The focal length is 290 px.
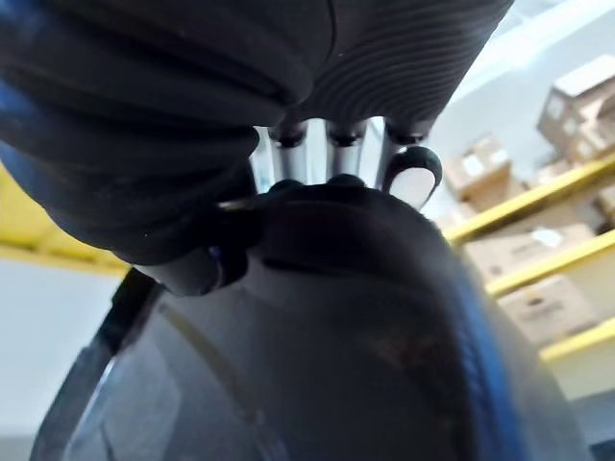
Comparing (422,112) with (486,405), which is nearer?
(486,405)

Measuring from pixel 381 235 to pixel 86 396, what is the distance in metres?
0.117

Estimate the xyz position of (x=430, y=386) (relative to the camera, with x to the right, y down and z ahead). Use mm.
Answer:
(26, 29, 58)

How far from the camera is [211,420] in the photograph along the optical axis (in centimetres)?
6.7

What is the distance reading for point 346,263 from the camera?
0.243 ft

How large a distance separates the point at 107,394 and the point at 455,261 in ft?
0.354

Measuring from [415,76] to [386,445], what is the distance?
7.6 centimetres

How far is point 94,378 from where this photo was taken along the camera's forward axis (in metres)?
0.107

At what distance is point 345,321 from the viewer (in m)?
0.068

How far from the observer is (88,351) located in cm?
11.8

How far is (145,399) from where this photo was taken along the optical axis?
8.1 centimetres

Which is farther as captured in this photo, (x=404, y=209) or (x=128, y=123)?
(x=404, y=209)

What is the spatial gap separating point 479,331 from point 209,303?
2.67 inches

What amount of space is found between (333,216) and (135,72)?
0.168 ft

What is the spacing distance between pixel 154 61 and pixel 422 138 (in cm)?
9.2

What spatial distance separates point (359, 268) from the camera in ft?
0.238

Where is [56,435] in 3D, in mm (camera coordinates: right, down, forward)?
(-130, 103, 150)

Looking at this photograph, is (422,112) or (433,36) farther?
(422,112)

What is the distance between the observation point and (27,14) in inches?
1.61

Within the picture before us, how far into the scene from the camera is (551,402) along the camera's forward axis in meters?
0.070

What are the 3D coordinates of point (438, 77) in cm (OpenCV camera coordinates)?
(3.2, -3.8, 6.7)
